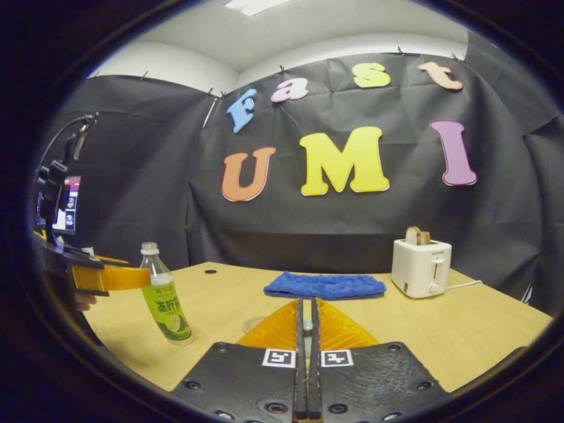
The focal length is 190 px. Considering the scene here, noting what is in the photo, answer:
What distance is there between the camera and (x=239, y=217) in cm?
87.2

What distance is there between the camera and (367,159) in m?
0.630

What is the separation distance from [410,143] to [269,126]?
0.681 meters

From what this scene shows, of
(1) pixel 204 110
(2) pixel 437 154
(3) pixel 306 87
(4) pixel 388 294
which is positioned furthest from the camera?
(1) pixel 204 110

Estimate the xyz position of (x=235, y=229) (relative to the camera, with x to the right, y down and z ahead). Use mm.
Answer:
(-221, 95, 875)

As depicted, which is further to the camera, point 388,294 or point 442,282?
point 388,294

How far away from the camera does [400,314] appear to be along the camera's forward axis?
11.22 inches

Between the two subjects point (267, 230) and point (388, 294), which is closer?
point (388, 294)

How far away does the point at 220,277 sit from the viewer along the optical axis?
660 millimetres

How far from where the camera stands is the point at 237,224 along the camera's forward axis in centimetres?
87.4

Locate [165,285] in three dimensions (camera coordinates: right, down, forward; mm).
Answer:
(-188, 125, 232)

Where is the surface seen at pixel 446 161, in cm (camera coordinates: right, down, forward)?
(56.2, -20.9, 44.5)

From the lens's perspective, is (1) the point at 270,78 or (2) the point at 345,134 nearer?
(2) the point at 345,134

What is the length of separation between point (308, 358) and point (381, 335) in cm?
28.4

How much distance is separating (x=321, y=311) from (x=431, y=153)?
27.71 inches

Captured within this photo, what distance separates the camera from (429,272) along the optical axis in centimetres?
31.6

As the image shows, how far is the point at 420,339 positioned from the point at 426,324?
0.060 m

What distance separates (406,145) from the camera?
0.550 meters

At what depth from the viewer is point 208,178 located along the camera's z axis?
1.000 m

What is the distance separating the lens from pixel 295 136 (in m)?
0.804

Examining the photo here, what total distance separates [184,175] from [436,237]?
129.6 cm

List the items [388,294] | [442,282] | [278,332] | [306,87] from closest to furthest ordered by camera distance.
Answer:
[278,332] < [442,282] < [388,294] < [306,87]

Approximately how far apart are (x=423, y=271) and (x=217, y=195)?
0.954m
